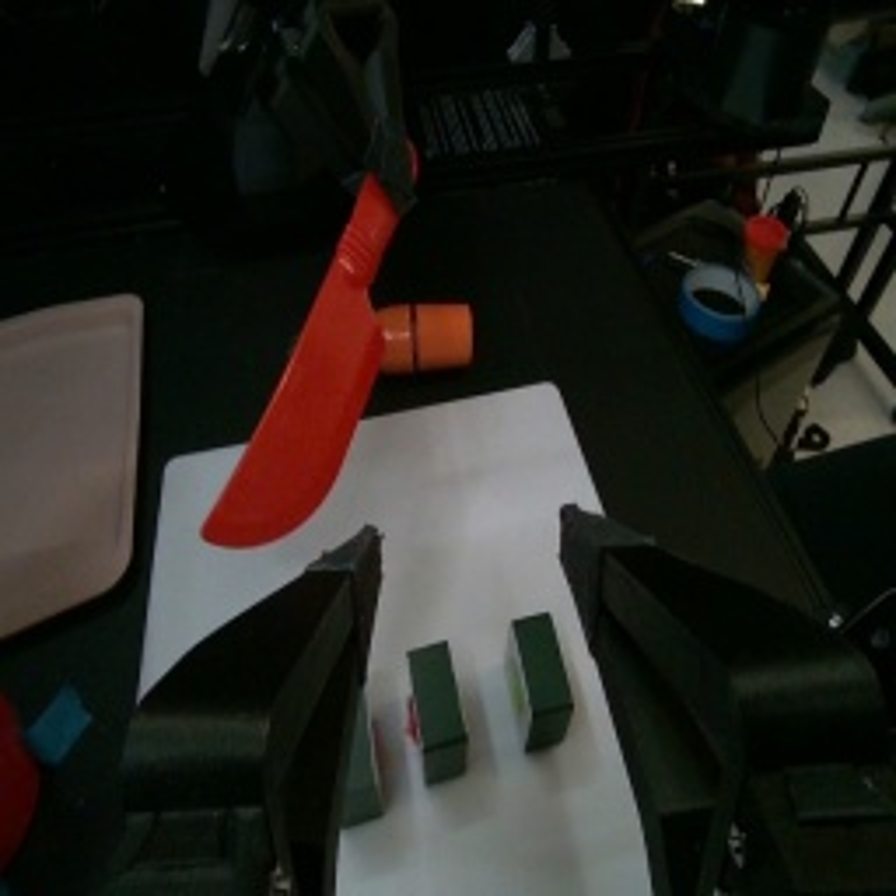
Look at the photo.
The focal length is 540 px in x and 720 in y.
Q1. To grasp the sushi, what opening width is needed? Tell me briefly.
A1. Close to 2.0 centimeters.

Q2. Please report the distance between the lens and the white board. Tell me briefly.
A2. The depth is 32.6 centimeters.

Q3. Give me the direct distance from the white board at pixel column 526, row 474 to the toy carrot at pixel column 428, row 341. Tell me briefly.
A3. I get 9.0 centimeters.

